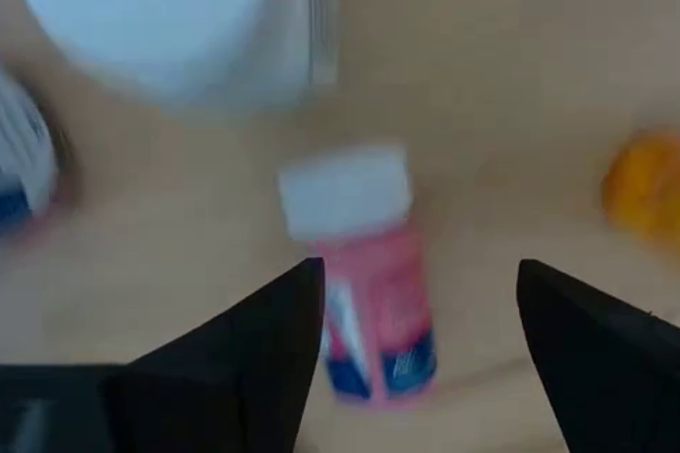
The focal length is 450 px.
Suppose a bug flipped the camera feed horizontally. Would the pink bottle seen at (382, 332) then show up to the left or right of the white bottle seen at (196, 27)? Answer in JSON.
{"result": "left"}
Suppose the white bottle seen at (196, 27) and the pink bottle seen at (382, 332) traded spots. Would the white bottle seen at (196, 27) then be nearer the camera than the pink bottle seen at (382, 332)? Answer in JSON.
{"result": "no"}
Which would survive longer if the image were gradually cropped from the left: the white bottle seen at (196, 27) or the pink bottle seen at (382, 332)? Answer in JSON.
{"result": "the pink bottle"}
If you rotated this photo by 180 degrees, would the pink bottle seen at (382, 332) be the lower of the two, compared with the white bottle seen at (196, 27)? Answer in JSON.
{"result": "no"}
